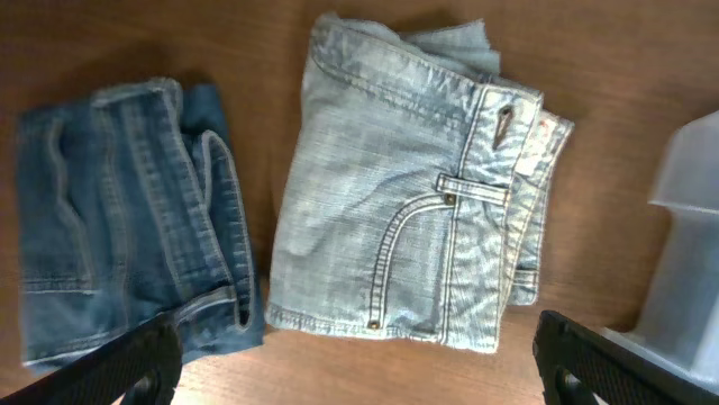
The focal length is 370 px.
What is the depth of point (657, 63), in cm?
27.8
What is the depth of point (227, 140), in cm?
31.2
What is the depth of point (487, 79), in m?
0.252
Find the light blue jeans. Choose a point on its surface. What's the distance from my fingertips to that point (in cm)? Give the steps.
Where the fingertips would meet: at (356, 333), depth ≈ 9.5 cm
Light blue jeans: at (408, 241), depth ≈ 27.6 cm
Forward = object depth - fingertip depth = 27.6 - 9.5 = 18.1 cm
Right of the fingertips ≈ 3.7 cm
Down from the fingertips ≈ -0.5 cm
Distance = √(forward² + right² + down²) = √(18.1² + 3.7² + (-0.5)²) = 18.5 cm
